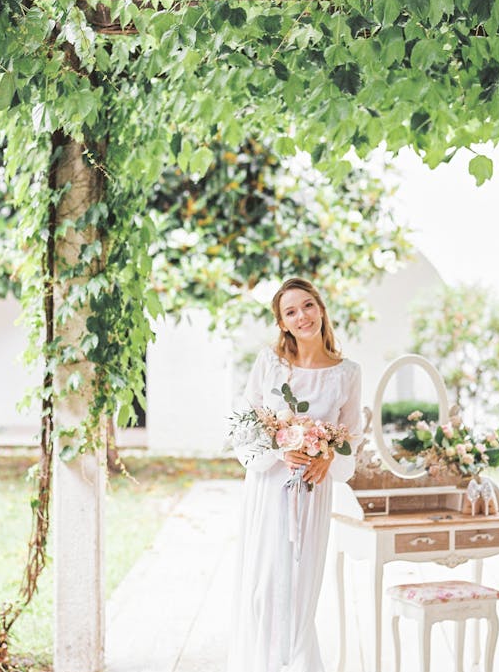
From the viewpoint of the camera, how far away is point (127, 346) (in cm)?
655

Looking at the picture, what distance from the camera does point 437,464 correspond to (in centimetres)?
669

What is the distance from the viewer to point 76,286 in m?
6.39

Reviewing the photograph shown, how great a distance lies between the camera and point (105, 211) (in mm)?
6334

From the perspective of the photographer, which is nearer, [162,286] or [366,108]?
[366,108]

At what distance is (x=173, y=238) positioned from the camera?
42.4 ft

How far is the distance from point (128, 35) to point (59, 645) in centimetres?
334

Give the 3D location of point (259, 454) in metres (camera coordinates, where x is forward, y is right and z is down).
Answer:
(5.75, 0.05, 0.57)

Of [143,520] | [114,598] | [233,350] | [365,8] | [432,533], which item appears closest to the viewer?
[365,8]

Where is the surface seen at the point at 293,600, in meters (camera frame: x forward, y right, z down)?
(5.68, 0.21, 1.26)

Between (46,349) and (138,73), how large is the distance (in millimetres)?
1560

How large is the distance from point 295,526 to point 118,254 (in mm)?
1793

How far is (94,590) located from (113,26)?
302 cm

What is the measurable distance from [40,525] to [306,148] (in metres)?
2.59

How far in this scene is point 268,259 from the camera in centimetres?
1296

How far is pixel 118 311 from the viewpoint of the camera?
6461 mm

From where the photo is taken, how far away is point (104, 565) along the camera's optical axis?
671 cm

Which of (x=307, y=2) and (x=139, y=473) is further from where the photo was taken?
(x=139, y=473)

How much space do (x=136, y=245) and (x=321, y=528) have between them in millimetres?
1877

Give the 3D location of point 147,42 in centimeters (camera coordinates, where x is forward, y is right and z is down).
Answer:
(562, -47, -136)

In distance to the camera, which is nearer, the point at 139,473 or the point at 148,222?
the point at 148,222

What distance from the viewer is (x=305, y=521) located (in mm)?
5743

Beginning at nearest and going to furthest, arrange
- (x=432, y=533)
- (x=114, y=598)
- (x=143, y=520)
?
(x=432, y=533) < (x=114, y=598) < (x=143, y=520)
